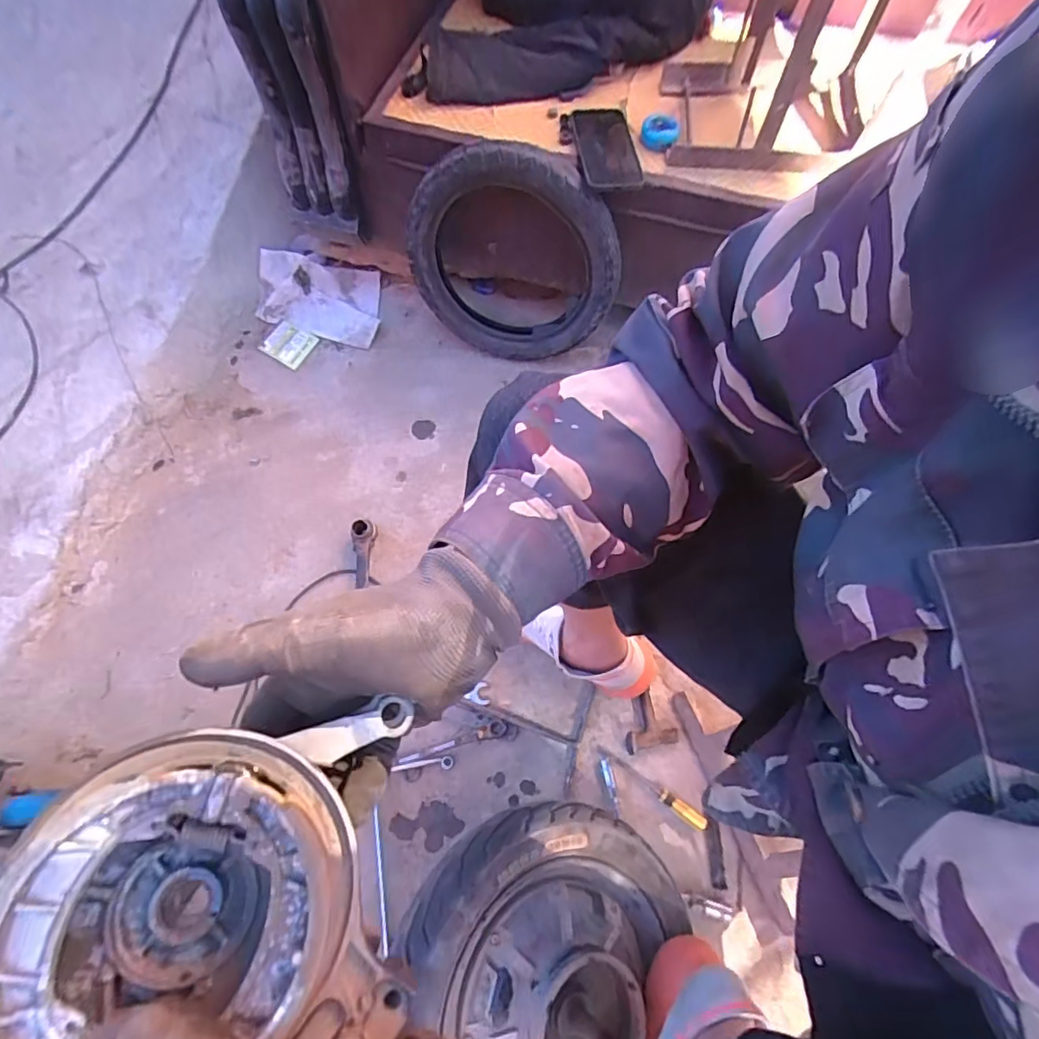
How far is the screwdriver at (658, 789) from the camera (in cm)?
75.9
